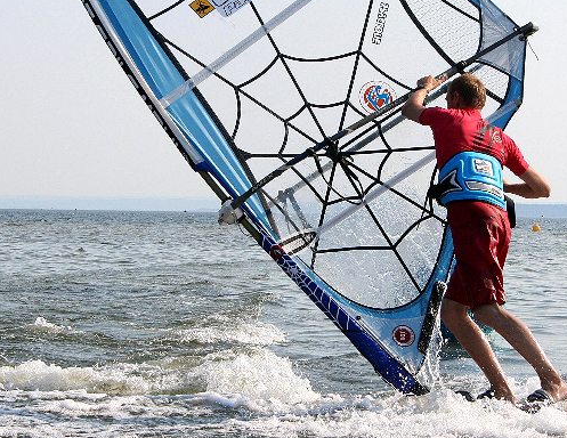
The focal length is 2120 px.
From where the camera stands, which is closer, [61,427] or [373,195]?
[61,427]

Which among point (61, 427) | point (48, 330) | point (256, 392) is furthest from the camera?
point (48, 330)

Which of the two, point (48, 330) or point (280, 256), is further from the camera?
point (48, 330)

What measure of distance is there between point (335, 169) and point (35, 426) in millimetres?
2995

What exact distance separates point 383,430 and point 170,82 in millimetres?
3084

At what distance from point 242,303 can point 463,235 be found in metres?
15.5

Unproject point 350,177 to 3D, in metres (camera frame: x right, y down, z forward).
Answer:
(0.41, -0.25, 12.94)

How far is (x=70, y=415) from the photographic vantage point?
37.1ft

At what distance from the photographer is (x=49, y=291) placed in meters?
28.2

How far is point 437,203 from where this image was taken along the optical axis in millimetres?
12376

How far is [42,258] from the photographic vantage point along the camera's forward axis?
46.4m

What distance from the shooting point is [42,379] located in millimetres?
13743

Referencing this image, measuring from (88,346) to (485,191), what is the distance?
7.46 m

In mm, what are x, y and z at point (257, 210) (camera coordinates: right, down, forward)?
(-155, -51, 12552)

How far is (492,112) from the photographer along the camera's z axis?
1268cm

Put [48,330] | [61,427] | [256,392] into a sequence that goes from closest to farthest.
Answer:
1. [61,427]
2. [256,392]
3. [48,330]

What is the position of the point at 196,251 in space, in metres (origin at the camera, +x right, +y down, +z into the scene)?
(-2.34, 0.88, 57.42)

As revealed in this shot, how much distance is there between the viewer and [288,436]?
33.7ft

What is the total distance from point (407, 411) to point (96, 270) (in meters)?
26.9

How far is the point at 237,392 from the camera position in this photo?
42.6ft

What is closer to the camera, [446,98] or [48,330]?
[446,98]

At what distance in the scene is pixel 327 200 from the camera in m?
13.0

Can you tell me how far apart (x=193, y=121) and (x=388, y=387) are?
2.30 m
